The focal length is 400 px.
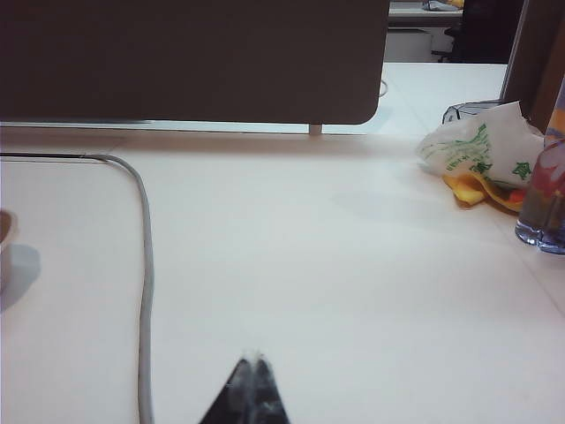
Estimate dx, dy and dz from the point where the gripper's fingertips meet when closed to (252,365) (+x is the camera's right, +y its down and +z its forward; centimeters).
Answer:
(-1.6, 7.1, 18.6)

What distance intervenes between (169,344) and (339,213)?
0.244 m

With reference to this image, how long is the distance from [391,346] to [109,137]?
1.929ft

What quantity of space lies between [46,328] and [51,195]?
0.799ft

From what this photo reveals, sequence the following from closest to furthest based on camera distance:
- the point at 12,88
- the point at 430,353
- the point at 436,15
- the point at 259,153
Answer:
the point at 430,353 → the point at 259,153 → the point at 12,88 → the point at 436,15

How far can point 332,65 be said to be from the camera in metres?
0.619

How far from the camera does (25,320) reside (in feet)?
1.045

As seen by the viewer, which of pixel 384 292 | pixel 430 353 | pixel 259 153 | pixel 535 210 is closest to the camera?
pixel 430 353

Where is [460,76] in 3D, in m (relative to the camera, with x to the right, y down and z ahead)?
(0.486, -0.378, 1.135)

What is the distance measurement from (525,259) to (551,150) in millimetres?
105

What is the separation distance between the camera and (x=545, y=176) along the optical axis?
0.379m

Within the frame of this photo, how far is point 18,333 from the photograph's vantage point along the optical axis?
0.307 metres

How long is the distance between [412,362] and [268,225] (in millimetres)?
212

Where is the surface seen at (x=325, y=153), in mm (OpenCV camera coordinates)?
(59, -90, 630)

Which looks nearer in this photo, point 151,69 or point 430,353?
point 430,353

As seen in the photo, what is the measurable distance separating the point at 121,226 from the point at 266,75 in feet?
1.103

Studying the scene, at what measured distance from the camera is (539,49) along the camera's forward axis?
0.590 meters

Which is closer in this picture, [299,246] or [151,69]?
[299,246]

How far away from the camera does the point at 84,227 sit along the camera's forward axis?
1.435 ft

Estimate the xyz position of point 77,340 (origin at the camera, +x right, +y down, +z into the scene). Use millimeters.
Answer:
(-157, 97, 301)

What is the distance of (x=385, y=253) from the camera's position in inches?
15.70

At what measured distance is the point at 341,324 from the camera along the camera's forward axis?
12.41 inches

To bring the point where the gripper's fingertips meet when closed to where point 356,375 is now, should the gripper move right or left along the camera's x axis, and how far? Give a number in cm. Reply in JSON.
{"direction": "right", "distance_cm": 5.6}

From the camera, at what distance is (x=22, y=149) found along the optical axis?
2.085 ft

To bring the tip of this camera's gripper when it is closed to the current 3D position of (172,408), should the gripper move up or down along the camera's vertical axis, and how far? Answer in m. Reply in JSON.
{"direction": "down", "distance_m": 0.087}

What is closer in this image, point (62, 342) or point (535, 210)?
point (62, 342)

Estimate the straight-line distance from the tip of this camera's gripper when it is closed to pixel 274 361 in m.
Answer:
0.201
